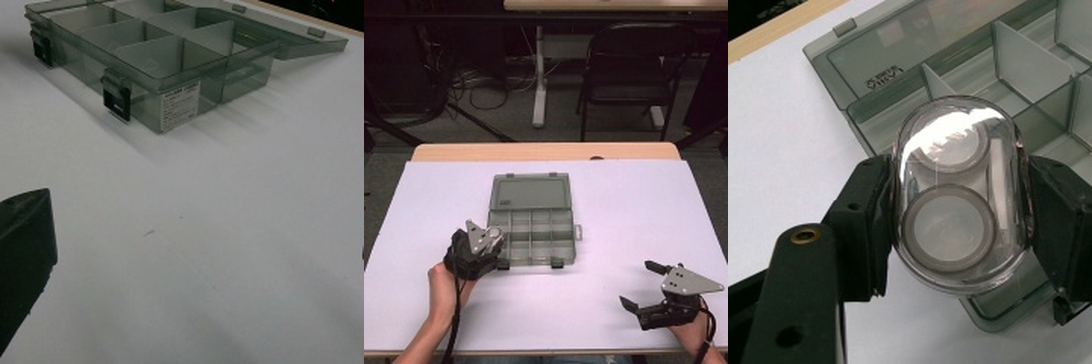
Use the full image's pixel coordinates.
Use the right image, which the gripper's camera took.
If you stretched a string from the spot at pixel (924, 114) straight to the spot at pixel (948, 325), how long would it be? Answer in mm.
About 94 mm.
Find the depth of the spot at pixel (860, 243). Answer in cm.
Looks like 7.4 cm.
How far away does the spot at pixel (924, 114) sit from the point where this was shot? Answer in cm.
About 9.7 cm from the camera.
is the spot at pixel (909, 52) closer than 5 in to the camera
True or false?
False.
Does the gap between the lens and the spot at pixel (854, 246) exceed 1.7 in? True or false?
True.
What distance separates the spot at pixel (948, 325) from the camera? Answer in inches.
It's roughly 5.6 in from the lens.
